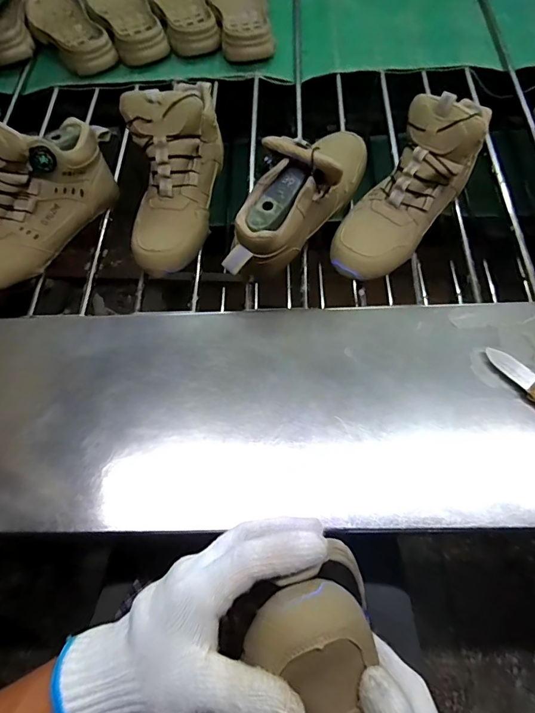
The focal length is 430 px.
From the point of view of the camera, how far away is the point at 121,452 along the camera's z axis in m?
0.428

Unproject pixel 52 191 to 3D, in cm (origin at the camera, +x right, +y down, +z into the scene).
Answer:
(-26.9, -20.7, 53.8)

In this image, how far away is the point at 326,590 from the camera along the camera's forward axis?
27.6 cm

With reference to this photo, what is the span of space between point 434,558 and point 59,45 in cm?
130.5

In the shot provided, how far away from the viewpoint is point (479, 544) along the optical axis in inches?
39.83

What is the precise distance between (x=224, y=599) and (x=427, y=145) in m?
0.477

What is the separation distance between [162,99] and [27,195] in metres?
0.201

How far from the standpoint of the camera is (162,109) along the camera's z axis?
1.620ft

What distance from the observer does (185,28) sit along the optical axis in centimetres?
75.5

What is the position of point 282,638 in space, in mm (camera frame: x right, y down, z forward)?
(9, 173, 265)

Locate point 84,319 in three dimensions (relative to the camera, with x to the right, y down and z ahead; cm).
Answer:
(-21.7, -4.4, 51.0)

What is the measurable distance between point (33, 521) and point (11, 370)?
0.176 m

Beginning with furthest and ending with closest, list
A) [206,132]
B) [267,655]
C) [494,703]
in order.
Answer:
[494,703], [206,132], [267,655]

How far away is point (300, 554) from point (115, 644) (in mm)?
135

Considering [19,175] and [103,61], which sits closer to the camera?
[19,175]

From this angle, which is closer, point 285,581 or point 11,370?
point 285,581

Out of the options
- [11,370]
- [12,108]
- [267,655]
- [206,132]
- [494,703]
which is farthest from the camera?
[494,703]

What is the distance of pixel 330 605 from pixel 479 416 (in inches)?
10.05

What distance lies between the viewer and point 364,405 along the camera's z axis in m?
0.431

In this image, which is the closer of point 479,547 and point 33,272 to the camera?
point 33,272

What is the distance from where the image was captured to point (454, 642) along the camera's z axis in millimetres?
939

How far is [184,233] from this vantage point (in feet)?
1.751

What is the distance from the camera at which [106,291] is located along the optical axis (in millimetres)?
825
